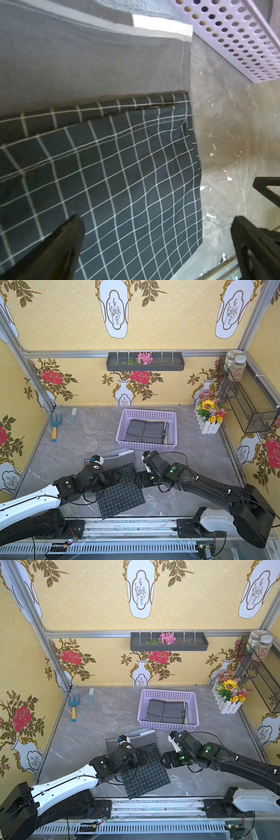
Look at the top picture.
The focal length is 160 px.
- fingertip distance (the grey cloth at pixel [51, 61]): 0.131 m
